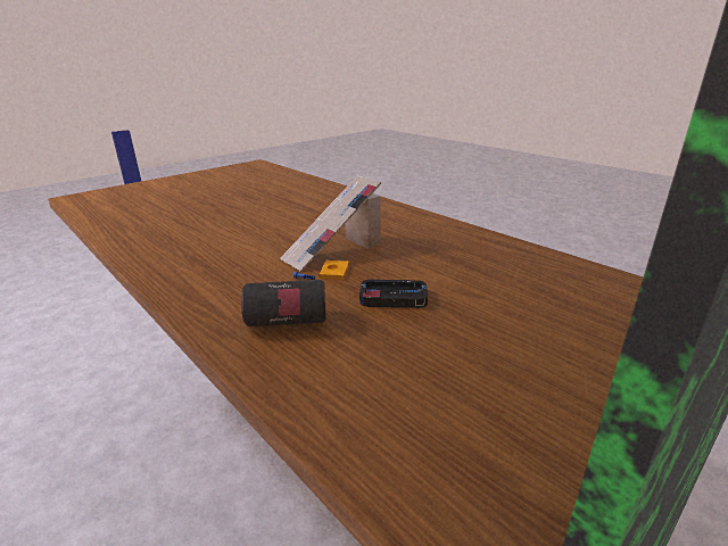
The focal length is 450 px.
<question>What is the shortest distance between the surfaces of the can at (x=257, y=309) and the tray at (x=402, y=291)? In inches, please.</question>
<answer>2.3 inches.</answer>
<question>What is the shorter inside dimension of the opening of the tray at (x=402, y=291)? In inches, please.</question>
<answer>1.9 inches.</answer>
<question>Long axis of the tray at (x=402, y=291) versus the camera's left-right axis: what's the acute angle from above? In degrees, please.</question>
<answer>4°.</answer>
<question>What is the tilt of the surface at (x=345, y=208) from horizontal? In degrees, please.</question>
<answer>33°.</answer>
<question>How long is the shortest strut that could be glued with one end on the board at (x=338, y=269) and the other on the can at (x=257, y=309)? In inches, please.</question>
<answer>4.1 inches.</answer>
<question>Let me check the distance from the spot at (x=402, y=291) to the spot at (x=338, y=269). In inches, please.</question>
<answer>5.7 inches.</answer>
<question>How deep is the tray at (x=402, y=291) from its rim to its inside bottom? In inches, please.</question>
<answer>0.3 inches.</answer>
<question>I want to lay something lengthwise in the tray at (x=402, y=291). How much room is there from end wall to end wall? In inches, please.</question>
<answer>3.7 inches.</answer>
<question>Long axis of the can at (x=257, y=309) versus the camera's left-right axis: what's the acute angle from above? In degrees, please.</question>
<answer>5°.</answer>
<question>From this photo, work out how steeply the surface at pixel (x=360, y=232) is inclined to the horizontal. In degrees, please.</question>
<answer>90°.</answer>
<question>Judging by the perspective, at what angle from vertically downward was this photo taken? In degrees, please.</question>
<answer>63°.</answer>
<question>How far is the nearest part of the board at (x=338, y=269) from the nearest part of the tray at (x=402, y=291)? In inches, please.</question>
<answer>2.0 inches.</answer>
